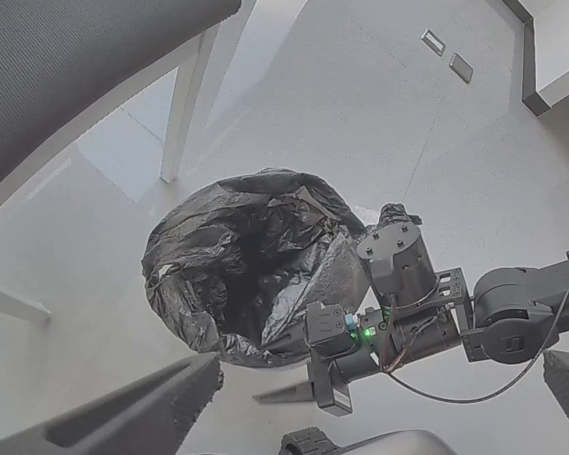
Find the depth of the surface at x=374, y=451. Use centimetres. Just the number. 42.2
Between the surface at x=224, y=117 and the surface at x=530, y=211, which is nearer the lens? surface at x=224, y=117
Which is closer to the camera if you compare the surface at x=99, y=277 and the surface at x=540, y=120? surface at x=99, y=277
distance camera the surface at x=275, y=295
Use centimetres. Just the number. 46.9
